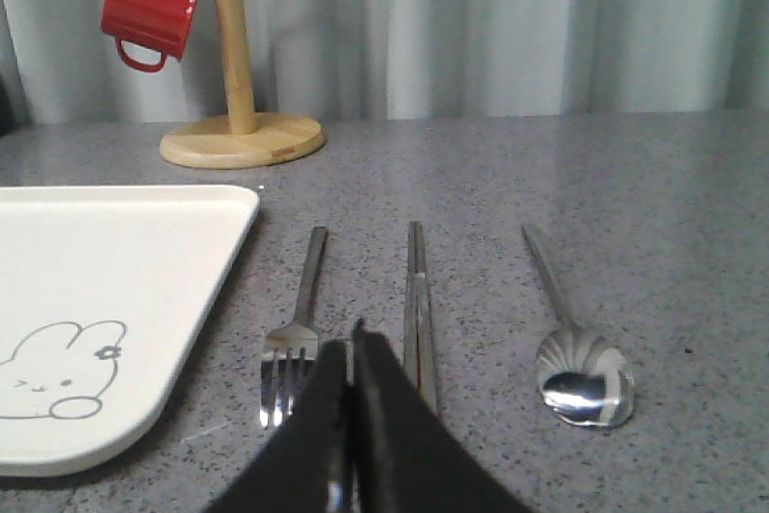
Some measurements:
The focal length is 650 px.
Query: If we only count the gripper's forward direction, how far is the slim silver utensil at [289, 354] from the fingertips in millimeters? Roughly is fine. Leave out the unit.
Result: 133
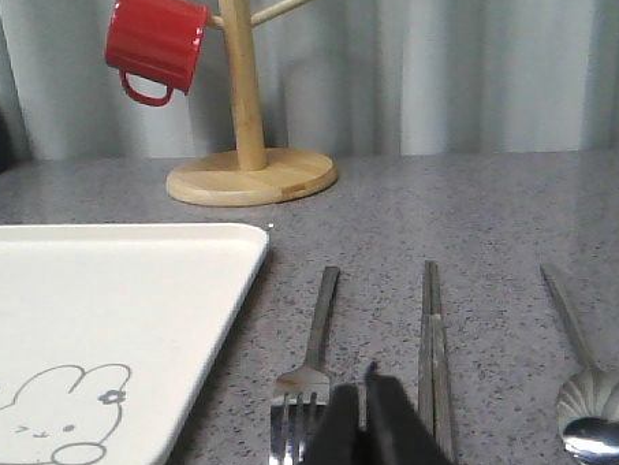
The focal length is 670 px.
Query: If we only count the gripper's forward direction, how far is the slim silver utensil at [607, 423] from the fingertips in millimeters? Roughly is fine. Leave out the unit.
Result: 120
